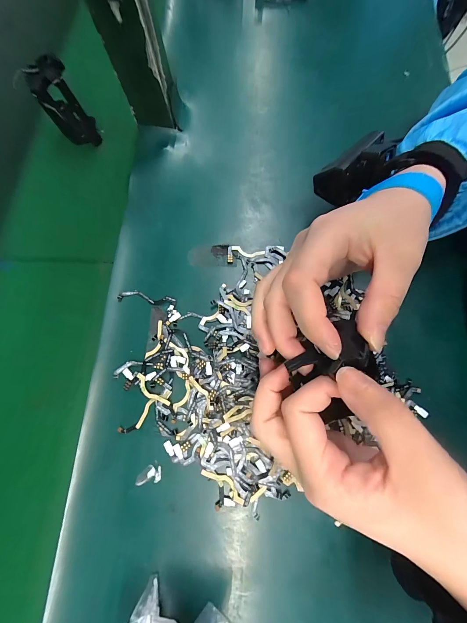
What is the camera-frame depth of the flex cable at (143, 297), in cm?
25.1
